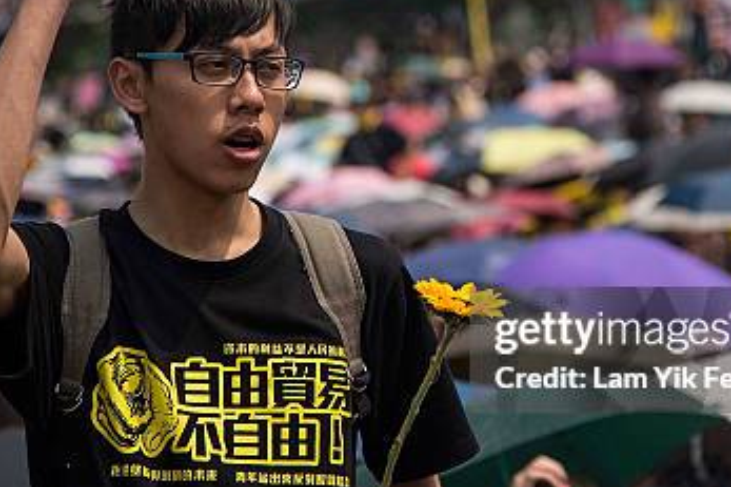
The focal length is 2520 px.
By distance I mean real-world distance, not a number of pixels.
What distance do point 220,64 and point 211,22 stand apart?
5cm

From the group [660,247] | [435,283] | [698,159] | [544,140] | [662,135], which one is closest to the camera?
[435,283]

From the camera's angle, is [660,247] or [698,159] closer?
[660,247]

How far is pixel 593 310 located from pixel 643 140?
18.8 metres

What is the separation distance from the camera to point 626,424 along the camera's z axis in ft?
17.9

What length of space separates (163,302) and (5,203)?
28cm

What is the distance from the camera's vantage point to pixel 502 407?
169 inches

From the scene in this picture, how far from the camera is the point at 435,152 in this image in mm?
22915

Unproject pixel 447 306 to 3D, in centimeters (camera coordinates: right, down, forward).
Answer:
(9, 7, 271)

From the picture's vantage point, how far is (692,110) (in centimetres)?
2383

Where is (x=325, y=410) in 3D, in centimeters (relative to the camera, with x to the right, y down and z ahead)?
(-5, 19, 287)

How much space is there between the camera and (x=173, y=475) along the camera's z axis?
9.15 ft

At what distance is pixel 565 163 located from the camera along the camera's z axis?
1739 centimetres

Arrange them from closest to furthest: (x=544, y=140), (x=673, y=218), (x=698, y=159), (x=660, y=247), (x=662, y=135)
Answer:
(x=660, y=247), (x=673, y=218), (x=698, y=159), (x=544, y=140), (x=662, y=135)

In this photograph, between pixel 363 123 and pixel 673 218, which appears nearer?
pixel 673 218

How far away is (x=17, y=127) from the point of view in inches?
105

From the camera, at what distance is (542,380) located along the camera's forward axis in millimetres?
4107

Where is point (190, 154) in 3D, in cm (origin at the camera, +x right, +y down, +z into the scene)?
(-20, -10, 289)

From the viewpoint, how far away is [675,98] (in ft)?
79.7

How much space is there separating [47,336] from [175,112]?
312 millimetres

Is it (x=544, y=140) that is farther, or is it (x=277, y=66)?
(x=544, y=140)

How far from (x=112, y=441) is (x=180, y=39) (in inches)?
19.2

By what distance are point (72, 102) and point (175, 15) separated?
50979mm
